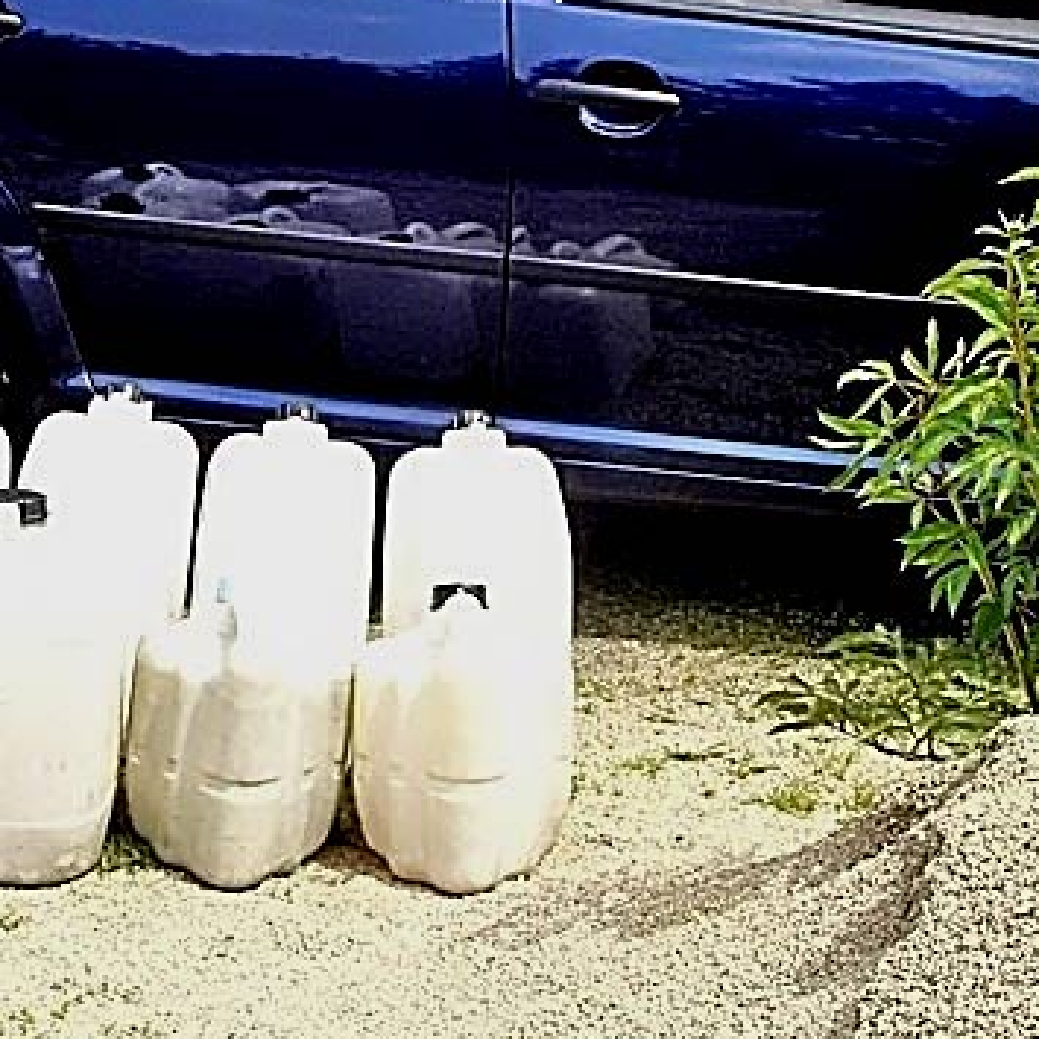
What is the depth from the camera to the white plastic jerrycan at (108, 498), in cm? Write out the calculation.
Edges: (40, 424), (186, 604)
True size parallel to the image plane ≈ 34.7 cm
Apparent size = √((186 − 40)² + (604 − 424)²) = 232 px
Focal length ≈ 3280 px
Depth = focal length × true size ÷ apparent size = 3280 × 34.7 ÷ 232 = 490.6 cm
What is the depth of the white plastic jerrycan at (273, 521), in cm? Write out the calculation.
Edges: (223, 440), (348, 655)
True size parallel to the image plane ≈ 36.9 cm
Apparent size = √((348 − 223)² + (655 − 440)²) = 249 px
Depth = focal length × true size ÷ apparent size = 3280 × 36.9 ÷ 249 = 486.1 cm
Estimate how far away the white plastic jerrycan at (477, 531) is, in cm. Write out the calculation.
Edges: (401, 455), (564, 645)
True size parallel to the image plane ≈ 36.3 cm
Apparent size = √((564 − 401)² + (645 − 455)²) = 250 px
Depth = focal length × true size ÷ apparent size = 3280 × 36.3 ÷ 250 = 476.3 cm
